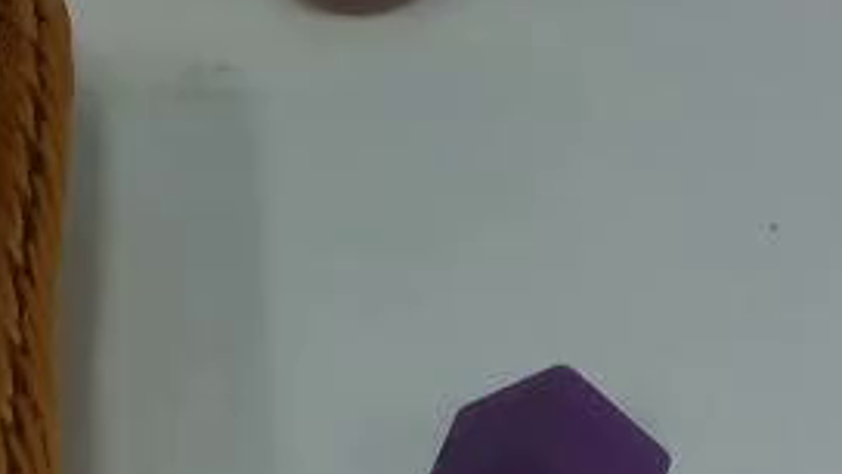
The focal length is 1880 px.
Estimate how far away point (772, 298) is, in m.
0.53
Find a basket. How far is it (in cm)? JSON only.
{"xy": [10, 401], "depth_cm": 44.8}
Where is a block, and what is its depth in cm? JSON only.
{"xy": [549, 450], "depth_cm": 46.1}
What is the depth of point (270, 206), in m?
0.57
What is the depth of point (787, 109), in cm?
57.6
